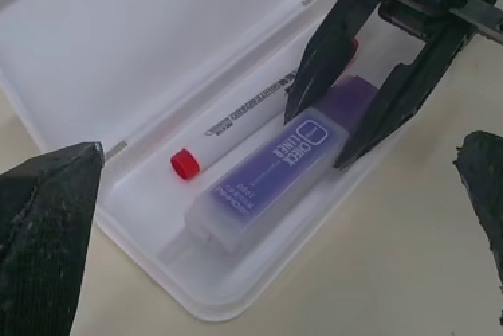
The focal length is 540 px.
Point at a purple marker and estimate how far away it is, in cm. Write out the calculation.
Location: (260, 190)
Edge pixels: (269, 142), (308, 190)
Size in pixels = sqrt((308 - 269)^2 + (190 - 142)^2) = 62 px
Real size ≈ 2.7 cm
Distance = focal length * real size / size in pixels = 540 * 2.7 / 62 = 23.5 cm
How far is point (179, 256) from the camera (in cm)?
22.4
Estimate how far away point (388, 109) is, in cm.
22.6
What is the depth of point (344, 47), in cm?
26.1
